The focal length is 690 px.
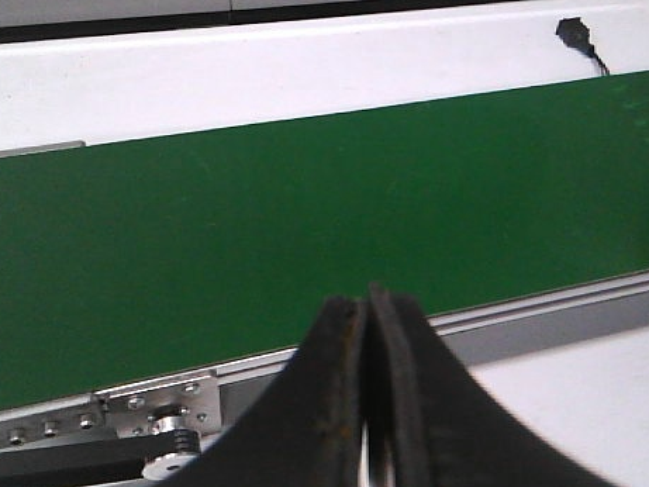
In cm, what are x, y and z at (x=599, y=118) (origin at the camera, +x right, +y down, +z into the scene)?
(17.4, -7.9, 42.6)

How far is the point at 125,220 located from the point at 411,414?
0.31 meters

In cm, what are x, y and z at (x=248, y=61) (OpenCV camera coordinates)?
(-6.1, -14.6, 54.7)

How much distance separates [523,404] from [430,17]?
35.0 centimetres

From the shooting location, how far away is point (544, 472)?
0.217 feet

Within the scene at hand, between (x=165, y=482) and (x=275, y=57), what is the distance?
0.51 metres

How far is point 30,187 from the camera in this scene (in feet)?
1.25

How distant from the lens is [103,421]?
0.32 meters

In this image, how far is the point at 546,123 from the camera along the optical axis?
1.387ft

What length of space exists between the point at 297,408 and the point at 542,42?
56.6cm

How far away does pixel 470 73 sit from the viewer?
0.55 metres

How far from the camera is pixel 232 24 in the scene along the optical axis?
57.6 centimetres

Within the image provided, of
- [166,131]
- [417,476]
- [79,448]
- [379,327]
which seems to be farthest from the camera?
[166,131]

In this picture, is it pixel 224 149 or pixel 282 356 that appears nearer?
pixel 282 356

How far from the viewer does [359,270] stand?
357mm

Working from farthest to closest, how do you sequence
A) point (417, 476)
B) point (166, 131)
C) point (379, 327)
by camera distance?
point (166, 131) → point (379, 327) → point (417, 476)

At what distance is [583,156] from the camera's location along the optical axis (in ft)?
1.34

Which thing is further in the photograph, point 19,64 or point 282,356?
point 19,64

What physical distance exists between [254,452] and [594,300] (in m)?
0.33

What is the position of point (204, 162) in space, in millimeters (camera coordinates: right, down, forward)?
(-68, -46, 395)

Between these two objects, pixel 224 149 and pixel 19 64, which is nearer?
pixel 224 149

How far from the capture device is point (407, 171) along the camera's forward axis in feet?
1.30

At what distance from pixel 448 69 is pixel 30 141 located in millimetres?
319
